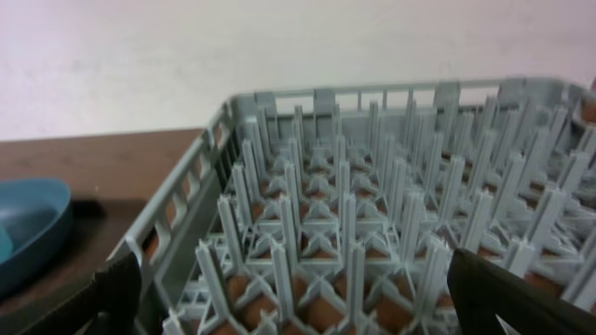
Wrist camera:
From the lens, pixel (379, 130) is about 0.445 m away.
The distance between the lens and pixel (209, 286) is 0.225 m.
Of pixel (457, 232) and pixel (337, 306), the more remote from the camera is pixel (457, 232).
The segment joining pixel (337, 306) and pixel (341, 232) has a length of 0.084 m.
